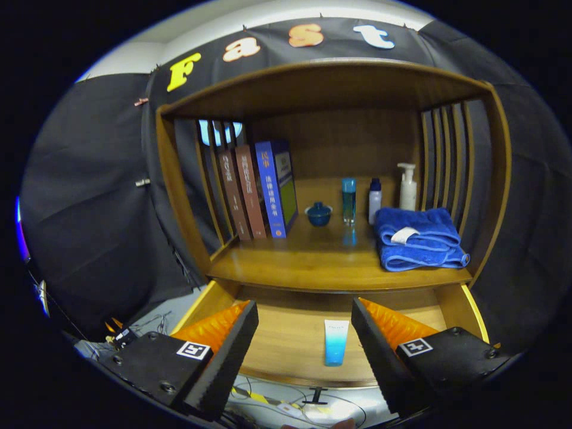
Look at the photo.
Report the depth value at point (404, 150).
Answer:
47.4 centimeters
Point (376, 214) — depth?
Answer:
42.5 centimeters
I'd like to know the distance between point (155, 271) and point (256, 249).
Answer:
109.8 centimeters
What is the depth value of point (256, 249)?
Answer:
46.1 centimeters
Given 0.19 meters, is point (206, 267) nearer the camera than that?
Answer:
No
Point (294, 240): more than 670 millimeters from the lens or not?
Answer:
No
